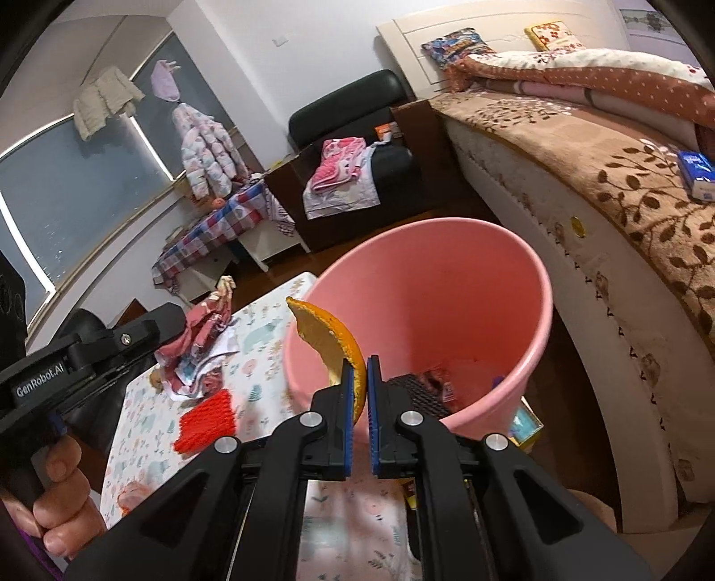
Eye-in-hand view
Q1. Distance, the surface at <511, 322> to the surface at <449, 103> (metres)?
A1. 1.193 m

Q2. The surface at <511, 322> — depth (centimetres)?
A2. 24.3 cm

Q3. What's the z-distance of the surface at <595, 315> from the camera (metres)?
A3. 0.347 m

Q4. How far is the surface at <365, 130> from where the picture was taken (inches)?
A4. 56.1 in

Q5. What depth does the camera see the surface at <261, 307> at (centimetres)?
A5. 37.4 cm

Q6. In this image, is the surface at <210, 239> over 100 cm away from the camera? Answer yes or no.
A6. yes

